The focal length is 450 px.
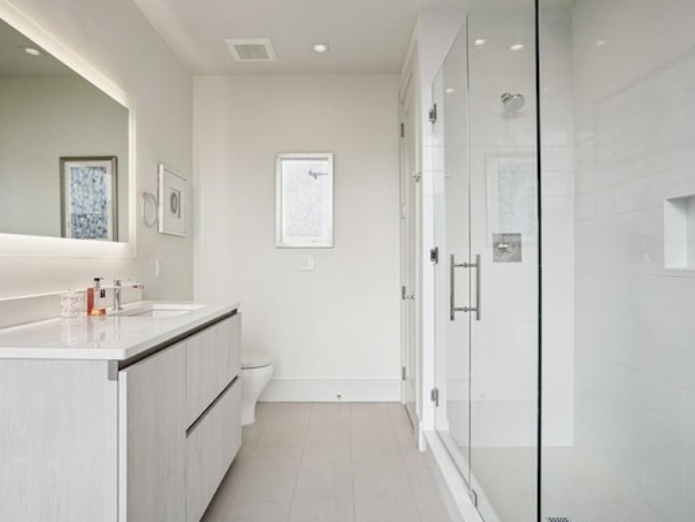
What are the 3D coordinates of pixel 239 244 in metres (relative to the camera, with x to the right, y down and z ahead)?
(-0.84, -0.13, 3.50)

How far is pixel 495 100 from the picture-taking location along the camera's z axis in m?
1.75

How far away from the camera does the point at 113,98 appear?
2.20 meters

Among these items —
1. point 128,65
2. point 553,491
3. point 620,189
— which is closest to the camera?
point 553,491

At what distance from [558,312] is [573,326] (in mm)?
109

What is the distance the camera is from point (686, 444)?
1.70 m

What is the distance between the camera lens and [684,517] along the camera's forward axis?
5.42 feet

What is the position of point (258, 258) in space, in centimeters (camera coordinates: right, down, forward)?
(-69, -2, 350)

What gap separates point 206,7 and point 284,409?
2.64 meters

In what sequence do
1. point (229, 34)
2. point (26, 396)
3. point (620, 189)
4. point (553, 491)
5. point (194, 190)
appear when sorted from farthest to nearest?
1. point (194, 190)
2. point (229, 34)
3. point (620, 189)
4. point (553, 491)
5. point (26, 396)

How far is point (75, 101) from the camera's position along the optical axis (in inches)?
74.6

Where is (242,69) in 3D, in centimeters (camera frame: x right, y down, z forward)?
(-79, -143, 338)

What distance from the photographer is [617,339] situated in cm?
208

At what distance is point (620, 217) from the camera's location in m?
2.04

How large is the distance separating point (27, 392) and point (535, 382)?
1442 millimetres

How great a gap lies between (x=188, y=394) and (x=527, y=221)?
1.30m

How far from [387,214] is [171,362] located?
91.9 inches

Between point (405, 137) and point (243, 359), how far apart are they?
1.92 metres

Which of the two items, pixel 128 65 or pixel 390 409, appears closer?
pixel 128 65

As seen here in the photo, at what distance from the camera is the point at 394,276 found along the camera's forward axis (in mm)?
3484

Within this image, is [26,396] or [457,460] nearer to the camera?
[26,396]

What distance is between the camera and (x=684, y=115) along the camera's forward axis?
5.56 feet

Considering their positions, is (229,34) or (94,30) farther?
(229,34)
